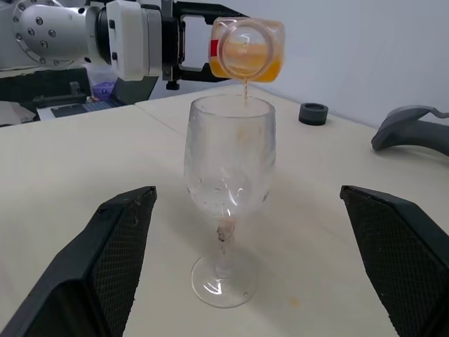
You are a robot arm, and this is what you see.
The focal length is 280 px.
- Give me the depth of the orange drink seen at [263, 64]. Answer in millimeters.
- 205 mm
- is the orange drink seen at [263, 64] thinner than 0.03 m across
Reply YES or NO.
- NO
